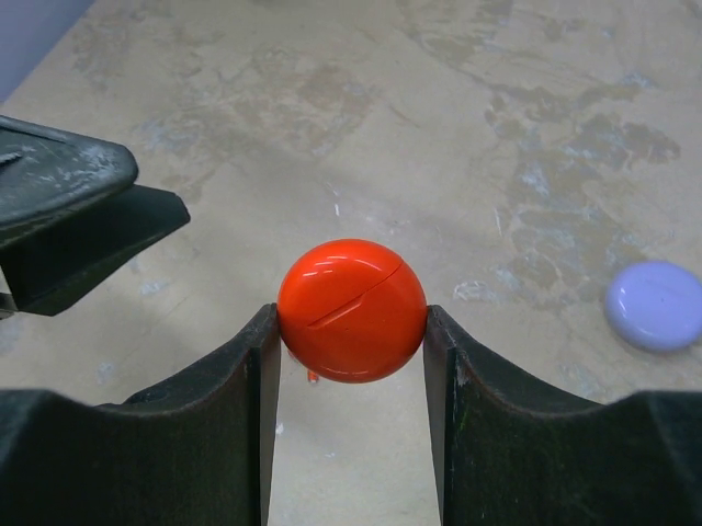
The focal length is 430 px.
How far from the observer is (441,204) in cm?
30.0

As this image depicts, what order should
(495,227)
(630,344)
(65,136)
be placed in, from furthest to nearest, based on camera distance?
(495,227), (630,344), (65,136)

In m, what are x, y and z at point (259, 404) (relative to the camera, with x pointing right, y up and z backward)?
(-0.022, -0.031, -0.097)

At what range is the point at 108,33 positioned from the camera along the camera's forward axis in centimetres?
46.7

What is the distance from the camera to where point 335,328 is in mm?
129

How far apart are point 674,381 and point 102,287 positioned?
1.321 ft

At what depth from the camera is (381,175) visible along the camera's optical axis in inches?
12.60

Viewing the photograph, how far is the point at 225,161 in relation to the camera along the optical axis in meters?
0.363

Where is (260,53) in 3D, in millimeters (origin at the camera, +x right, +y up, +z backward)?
(-91, 200, -396)

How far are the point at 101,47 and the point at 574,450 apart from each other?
22.66 inches

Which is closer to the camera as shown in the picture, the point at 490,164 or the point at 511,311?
the point at 511,311

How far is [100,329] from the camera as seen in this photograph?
33.7 centimetres

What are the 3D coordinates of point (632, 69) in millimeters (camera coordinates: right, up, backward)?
(193, 140, -299)

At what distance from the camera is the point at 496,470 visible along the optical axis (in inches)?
2.57

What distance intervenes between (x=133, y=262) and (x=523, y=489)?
0.359 meters

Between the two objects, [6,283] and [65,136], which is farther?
[6,283]

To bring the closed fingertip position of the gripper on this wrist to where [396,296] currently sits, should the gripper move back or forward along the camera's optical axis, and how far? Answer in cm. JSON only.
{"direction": "back", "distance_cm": 2.2}

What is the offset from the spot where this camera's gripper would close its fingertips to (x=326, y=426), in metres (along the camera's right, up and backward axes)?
(-0.019, -0.083, -0.120)

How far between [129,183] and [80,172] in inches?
0.57

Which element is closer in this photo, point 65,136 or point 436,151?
point 65,136

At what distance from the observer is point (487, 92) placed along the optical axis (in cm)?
32.2

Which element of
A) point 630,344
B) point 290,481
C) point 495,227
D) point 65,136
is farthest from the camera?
point 495,227

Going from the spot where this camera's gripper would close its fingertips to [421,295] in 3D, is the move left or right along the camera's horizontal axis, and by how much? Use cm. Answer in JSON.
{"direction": "right", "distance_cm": 2.1}

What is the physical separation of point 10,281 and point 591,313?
0.289 meters

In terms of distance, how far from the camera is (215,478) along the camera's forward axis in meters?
0.069

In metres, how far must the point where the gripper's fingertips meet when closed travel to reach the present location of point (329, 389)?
0.142

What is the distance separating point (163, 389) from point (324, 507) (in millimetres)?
213
